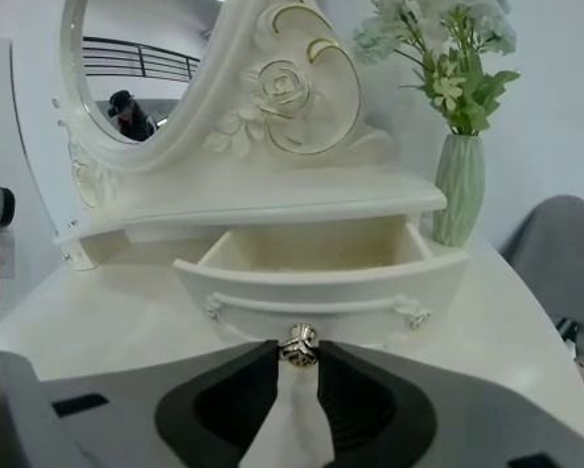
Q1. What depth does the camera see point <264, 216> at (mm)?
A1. 140 mm

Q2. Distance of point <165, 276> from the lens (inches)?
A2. 10.2 in

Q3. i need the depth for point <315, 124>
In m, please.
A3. 0.216 m

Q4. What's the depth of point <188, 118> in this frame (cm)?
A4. 23.4 cm

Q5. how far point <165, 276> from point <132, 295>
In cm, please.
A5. 5.8 cm

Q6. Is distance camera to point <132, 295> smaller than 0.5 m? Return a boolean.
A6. true

